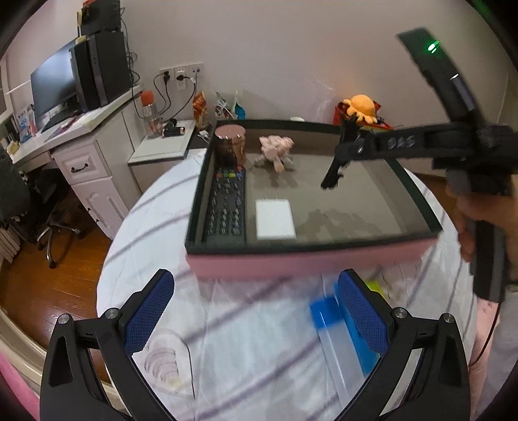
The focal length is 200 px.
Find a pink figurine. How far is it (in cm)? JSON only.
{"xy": [275, 151], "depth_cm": 24.5}
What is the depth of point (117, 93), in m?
0.65
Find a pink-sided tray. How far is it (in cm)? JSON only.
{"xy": [311, 259], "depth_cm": 16.3}
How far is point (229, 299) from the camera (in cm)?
17.2
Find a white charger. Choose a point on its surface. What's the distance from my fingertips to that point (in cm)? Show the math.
Where the fingertips would meet: pixel (253, 265), depth ≈ 13.1 cm
White charger: pixel (275, 219), depth ≈ 20.4 cm
Ahead = object depth − fingertip depth = 20.4 − 13.1 = 7.3 cm
Right of the fingertips ≈ 2.2 cm
Down from the fingertips ≈ -2.9 cm
Distance = √(ahead² + right² + down²) = √(7.3² + 2.2² + (-2.9)²) = 8.2 cm
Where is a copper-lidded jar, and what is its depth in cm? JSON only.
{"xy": [230, 146], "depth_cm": 26.9}
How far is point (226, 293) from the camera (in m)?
0.18
